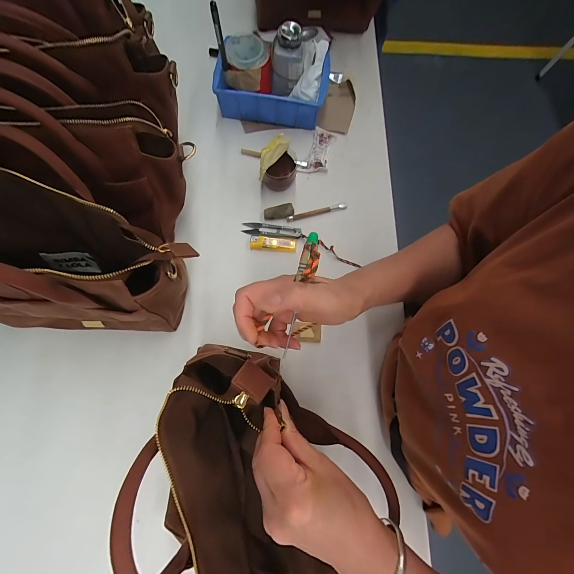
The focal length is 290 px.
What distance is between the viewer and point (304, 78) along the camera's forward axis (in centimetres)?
52.1

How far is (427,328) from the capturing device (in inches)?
10.75

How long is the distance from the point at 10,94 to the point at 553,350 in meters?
0.493

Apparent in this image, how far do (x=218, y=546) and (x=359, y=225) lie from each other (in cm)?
46.9

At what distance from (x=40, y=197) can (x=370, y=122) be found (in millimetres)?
583

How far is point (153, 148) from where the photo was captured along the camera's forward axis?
1.166 feet

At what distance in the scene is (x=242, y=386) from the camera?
0.870 ft

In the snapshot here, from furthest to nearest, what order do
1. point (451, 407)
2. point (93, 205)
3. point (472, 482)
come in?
point (93, 205) → point (451, 407) → point (472, 482)

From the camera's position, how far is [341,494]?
21.3 centimetres

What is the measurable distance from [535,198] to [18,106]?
0.473 m

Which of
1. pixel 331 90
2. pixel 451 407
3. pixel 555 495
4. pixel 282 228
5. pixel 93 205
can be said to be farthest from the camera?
pixel 331 90

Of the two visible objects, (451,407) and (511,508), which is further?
(451,407)

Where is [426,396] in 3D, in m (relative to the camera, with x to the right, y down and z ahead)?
(0.132, 0.104, 0.273)

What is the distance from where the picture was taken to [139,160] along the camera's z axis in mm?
360

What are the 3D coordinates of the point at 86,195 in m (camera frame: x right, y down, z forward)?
(-0.222, -0.101, 0.319)

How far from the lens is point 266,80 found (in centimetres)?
52.9

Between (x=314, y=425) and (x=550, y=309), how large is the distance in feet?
0.751

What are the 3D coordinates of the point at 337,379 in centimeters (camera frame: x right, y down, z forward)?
(7.7, 14.3, 44.4)

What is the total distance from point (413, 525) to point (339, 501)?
280 mm

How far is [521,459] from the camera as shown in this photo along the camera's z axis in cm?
18.6

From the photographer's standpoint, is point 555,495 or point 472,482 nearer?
point 555,495

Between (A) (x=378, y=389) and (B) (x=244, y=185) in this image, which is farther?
(B) (x=244, y=185)

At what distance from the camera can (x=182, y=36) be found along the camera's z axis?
80.6 cm
